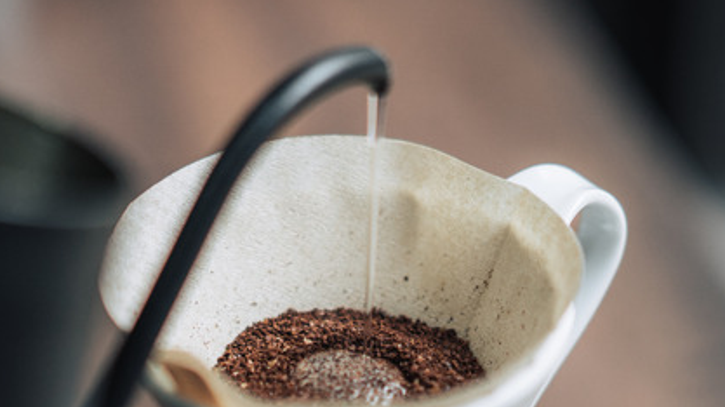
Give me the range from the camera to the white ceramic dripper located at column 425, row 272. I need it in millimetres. 454 mm
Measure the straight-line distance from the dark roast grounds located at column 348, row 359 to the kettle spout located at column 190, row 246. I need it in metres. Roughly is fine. 0.05 m
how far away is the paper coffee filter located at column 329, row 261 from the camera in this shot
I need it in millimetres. 463 mm
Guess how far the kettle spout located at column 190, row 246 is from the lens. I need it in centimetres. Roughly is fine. 41 cm
